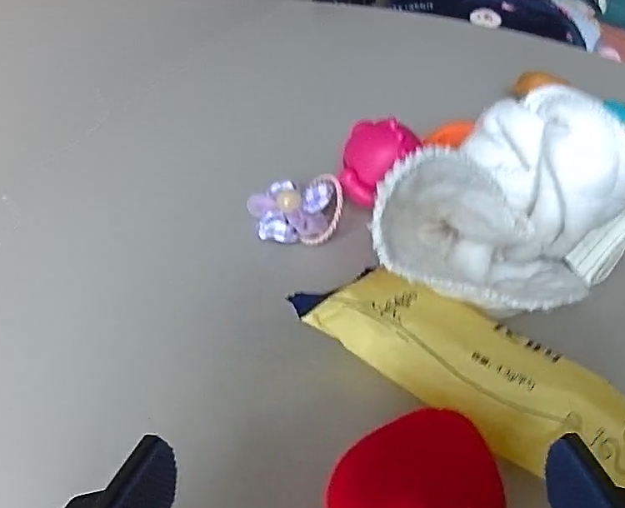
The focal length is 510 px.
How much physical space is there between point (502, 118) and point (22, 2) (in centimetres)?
34.7

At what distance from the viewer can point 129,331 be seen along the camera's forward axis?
0.195 metres

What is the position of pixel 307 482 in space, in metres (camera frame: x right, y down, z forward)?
(-0.003, 0.068, 0.143)

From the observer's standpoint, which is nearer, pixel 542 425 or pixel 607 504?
pixel 607 504

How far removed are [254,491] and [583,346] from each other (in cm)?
13.2

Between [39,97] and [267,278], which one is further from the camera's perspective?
[39,97]

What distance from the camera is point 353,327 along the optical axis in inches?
6.29

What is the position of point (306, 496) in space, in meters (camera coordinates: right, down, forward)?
(-0.003, 0.071, 0.140)

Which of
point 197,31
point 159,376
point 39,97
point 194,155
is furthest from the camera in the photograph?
point 197,31

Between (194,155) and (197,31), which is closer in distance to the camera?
(194,155)

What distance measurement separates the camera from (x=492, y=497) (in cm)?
11.5

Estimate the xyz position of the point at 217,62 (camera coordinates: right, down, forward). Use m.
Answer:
(-0.085, -0.169, 0.426)

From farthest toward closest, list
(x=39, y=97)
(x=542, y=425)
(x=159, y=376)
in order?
1. (x=39, y=97)
2. (x=159, y=376)
3. (x=542, y=425)

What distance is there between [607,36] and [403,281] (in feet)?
5.820

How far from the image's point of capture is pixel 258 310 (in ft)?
0.653

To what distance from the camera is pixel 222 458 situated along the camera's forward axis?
151mm

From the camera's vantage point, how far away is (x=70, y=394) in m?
0.173

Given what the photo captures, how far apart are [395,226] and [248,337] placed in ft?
0.248

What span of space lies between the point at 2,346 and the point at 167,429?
9.6 cm

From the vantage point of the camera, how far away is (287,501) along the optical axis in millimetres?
139

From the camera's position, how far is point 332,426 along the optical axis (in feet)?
0.518

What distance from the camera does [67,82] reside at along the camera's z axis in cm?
37.6

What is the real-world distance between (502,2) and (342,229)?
60.6 centimetres
